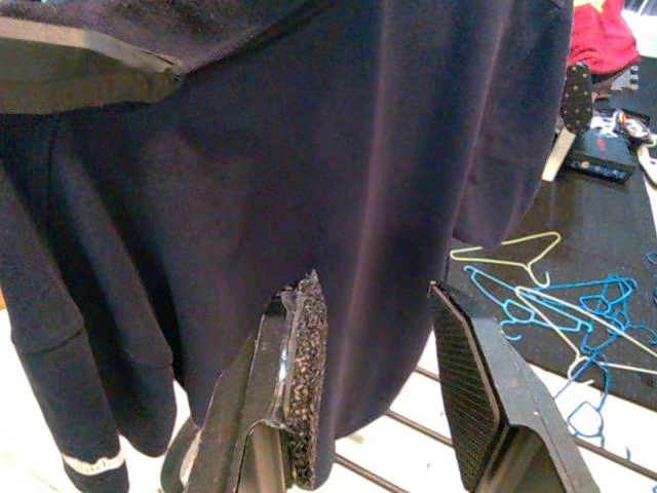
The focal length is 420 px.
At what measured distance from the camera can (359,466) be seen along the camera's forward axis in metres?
0.757

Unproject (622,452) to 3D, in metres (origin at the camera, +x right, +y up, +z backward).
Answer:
(0.558, -0.398, -0.784)

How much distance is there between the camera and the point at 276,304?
3.49 inches

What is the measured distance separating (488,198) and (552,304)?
786 mm

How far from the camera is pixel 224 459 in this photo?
63mm

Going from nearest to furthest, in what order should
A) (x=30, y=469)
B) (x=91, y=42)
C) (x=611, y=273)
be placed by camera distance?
1. (x=91, y=42)
2. (x=30, y=469)
3. (x=611, y=273)

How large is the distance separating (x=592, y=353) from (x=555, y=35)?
861 mm

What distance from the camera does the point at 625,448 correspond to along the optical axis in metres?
0.791

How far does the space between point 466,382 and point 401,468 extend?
0.791m

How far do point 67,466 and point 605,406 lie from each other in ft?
3.100

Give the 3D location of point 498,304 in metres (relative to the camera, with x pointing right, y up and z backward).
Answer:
(0.404, -0.148, -0.982)

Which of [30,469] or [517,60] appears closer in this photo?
[517,60]

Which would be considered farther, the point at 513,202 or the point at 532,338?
the point at 532,338

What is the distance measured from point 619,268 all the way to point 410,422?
69.8 centimetres

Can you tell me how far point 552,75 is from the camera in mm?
281

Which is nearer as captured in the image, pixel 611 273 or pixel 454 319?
pixel 454 319

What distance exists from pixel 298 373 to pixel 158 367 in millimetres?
227

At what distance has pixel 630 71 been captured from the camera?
3.474 feet

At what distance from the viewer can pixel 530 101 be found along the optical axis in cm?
28.9

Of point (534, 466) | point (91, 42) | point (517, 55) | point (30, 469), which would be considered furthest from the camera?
point (30, 469)

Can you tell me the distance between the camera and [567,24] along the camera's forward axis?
0.873 ft

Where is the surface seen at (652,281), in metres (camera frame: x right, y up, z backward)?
(0.810, -0.099, -1.030)

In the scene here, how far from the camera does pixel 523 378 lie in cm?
7.5
